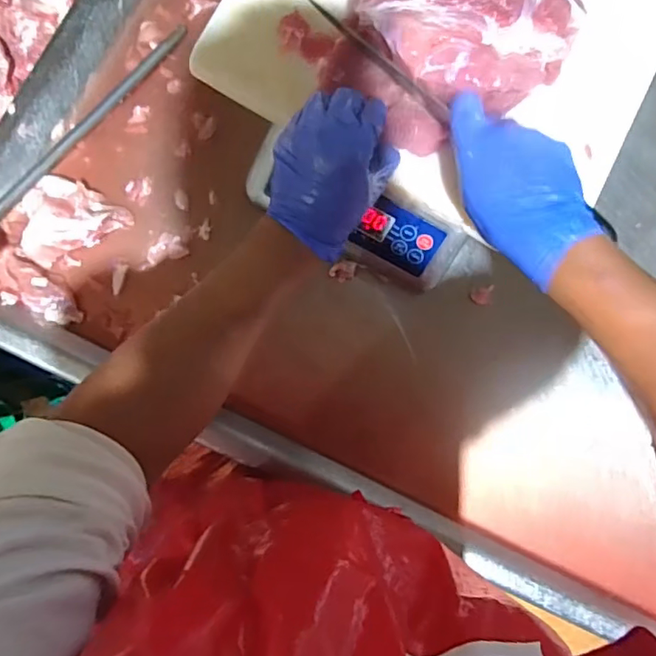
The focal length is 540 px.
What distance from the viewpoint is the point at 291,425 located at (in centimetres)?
58.9

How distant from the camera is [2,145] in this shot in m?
0.549

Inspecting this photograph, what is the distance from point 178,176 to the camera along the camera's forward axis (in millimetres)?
577

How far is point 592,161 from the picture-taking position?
47.0 cm

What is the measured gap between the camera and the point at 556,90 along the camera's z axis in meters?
0.470

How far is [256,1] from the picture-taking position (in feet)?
1.446

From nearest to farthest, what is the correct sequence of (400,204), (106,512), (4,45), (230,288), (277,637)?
(277,637) < (106,512) < (230,288) < (400,204) < (4,45)

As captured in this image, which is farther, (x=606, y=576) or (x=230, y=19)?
(x=606, y=576)

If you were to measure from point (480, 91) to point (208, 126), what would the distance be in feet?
1.008

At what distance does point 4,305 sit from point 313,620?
1.504 ft

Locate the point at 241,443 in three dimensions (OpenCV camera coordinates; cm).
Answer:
(-8.8, 11.9, 56.5)

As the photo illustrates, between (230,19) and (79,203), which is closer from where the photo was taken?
(230,19)

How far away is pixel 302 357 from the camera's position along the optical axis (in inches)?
23.20

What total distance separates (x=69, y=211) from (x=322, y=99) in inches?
11.68

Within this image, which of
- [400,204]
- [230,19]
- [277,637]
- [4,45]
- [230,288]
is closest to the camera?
[277,637]

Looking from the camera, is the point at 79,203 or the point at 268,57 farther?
the point at 79,203

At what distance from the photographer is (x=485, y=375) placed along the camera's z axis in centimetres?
60.9

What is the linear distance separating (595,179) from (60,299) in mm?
533

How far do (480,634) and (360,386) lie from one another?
350mm

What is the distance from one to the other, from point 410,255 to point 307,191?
18.1 centimetres

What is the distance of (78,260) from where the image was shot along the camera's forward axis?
567 millimetres

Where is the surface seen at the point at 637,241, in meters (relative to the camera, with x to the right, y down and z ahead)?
(0.378, -0.106, 0.632)

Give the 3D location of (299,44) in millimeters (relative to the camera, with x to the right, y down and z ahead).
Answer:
(-23, -238, 441)
